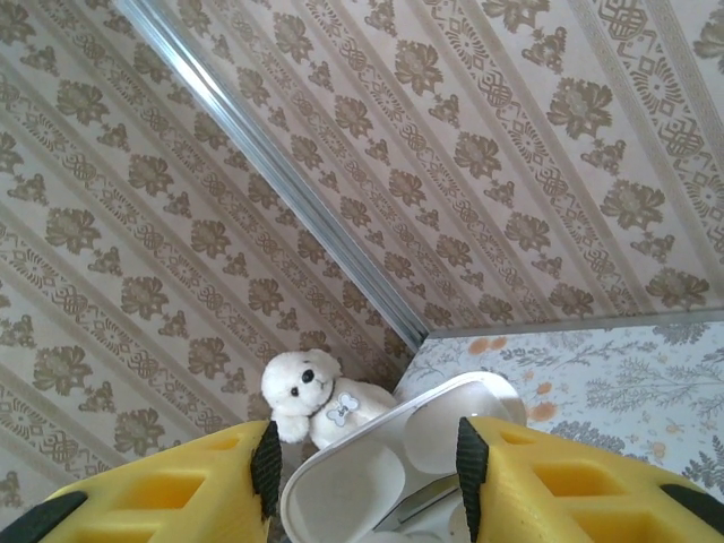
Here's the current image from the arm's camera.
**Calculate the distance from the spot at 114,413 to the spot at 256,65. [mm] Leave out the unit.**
560

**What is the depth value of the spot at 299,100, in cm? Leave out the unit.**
69.1

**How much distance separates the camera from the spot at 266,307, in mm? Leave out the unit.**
778

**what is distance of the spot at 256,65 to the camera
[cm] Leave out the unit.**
68.9

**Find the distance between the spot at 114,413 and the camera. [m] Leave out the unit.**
0.618

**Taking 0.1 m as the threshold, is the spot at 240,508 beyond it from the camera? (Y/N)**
N

